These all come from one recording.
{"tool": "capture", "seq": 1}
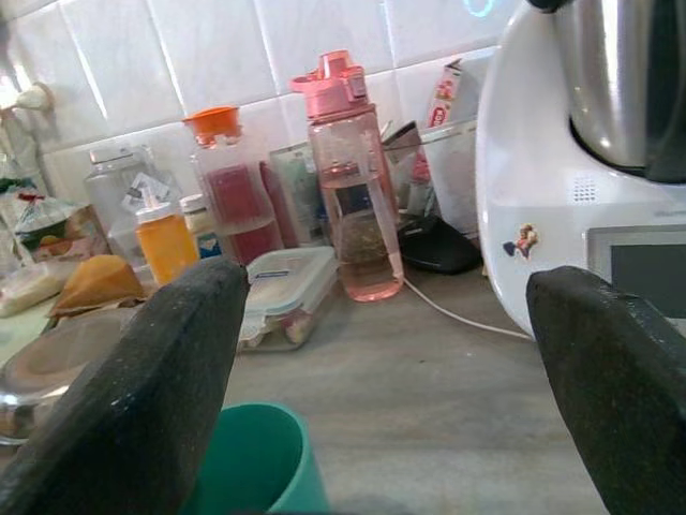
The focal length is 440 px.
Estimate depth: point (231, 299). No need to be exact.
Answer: 4 inches
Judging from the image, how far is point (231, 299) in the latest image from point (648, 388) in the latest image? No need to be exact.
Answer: 3 inches
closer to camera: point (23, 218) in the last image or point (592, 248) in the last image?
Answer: point (592, 248) in the last image
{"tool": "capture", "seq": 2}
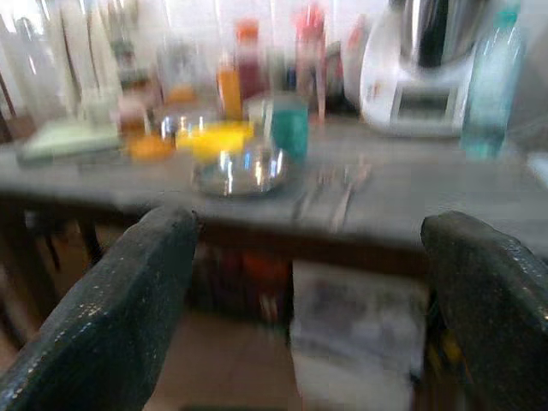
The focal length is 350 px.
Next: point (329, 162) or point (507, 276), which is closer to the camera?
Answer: point (507, 276)
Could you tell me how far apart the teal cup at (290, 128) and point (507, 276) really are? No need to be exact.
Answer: 20 inches
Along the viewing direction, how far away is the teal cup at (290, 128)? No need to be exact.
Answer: 22 inches
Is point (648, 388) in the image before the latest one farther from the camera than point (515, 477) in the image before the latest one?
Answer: no
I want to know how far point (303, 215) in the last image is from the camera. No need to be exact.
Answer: 17 inches
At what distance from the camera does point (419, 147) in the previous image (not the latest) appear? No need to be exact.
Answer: 21 inches
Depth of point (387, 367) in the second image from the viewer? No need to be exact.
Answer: 31 inches
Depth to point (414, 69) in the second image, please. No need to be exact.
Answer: 29 inches
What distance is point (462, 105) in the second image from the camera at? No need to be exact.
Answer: 27 inches
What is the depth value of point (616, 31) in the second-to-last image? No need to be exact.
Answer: 12 inches
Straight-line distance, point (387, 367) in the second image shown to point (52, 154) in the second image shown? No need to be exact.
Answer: 35 inches
